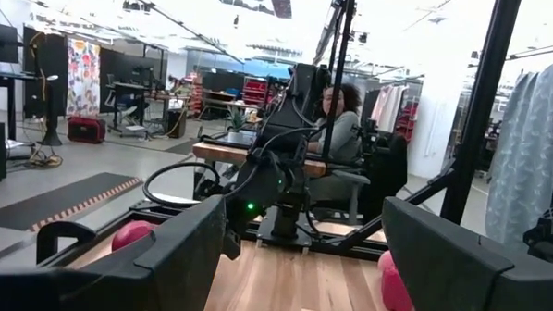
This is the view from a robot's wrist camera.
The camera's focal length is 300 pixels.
1. Give the depth of the spot at 388,73 relative to the camera.
approximately 16.9 ft
2. Give the depth of the spot at 546,177 relative to the camera.
approximately 7.7 ft
3. Give the depth of the spot at 513,271 relative to the camera.
approximately 0.2 ft
4. Give the depth of the spot at 165,131 relative to the camera.
approximately 18.0 ft
5. Give the depth of the spot at 147,226 relative to the camera.
approximately 1.9 ft
6. Give the depth of the spot at 32,243 relative to the camera.
approximately 6.4 ft
